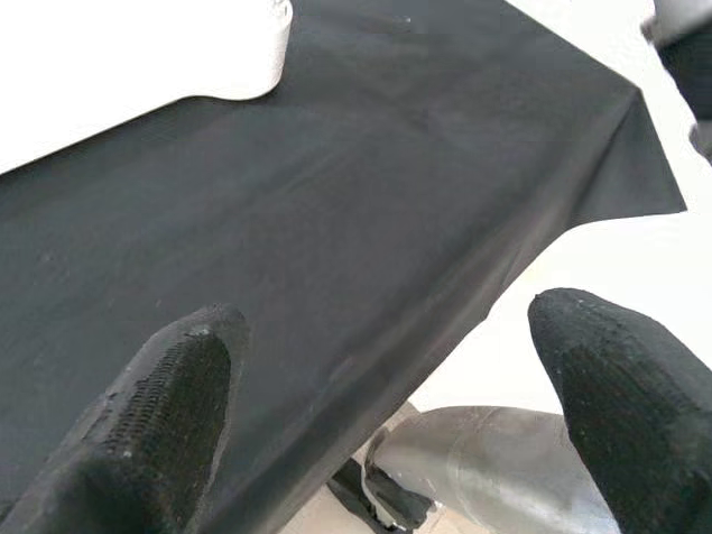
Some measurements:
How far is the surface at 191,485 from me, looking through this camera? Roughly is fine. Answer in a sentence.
The surface at 191,485 sits 7cm from the camera.
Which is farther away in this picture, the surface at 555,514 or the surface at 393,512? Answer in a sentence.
Comparing the surface at 393,512 and the surface at 555,514, the more distant object is the surface at 393,512.
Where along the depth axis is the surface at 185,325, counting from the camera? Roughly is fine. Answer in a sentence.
Looking through the camera, the surface at 185,325 is about 9cm away.
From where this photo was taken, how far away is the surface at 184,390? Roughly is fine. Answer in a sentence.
The surface at 184,390 appears at a camera distance of 7cm.
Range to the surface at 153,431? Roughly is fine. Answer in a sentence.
The surface at 153,431 sits 7cm from the camera.
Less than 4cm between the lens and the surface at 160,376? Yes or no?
no
